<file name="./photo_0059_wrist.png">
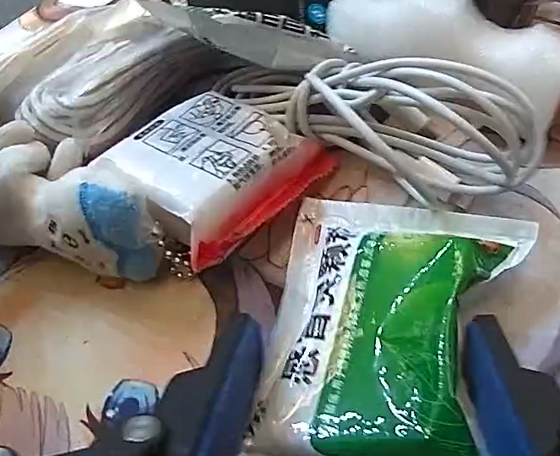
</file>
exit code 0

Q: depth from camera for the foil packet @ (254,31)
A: 6.1 inches.
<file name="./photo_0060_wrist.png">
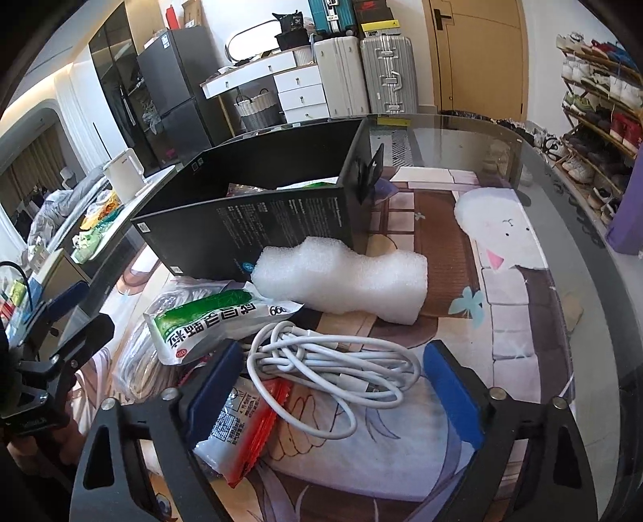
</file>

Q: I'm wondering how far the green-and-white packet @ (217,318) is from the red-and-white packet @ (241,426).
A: 2.1 inches.
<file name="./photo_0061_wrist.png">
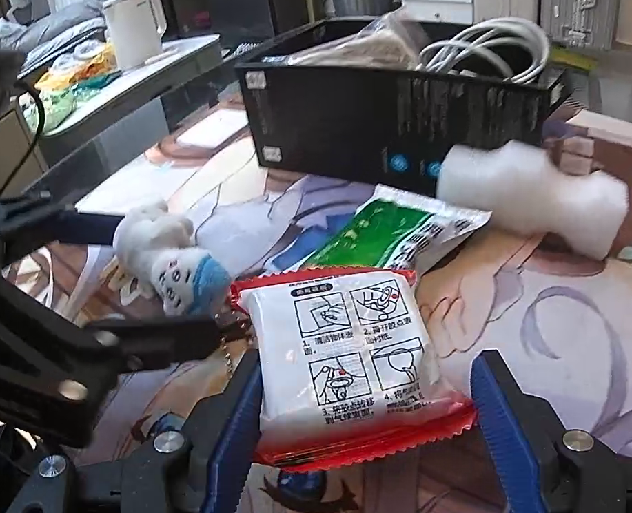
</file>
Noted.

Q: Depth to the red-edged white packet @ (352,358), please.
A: 4.2 inches.
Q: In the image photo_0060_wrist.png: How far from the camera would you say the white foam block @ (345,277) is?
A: 4.6 inches.
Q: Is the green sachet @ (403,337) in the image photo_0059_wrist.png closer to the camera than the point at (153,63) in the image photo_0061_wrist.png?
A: Yes.
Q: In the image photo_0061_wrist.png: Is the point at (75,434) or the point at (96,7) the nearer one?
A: The point at (75,434).
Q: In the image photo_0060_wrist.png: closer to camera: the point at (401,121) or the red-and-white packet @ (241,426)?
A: The red-and-white packet @ (241,426).
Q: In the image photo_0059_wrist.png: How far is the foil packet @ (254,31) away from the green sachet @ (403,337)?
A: 4.0 inches.
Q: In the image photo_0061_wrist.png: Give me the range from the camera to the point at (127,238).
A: 7.7 inches.
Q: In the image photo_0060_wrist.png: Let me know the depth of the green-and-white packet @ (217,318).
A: 4.3 inches.
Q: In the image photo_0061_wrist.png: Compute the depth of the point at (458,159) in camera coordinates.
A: 7.5 inches.
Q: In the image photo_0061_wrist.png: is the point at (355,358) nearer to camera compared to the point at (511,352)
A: Yes.
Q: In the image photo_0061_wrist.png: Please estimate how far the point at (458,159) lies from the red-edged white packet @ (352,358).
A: 4.9 inches.
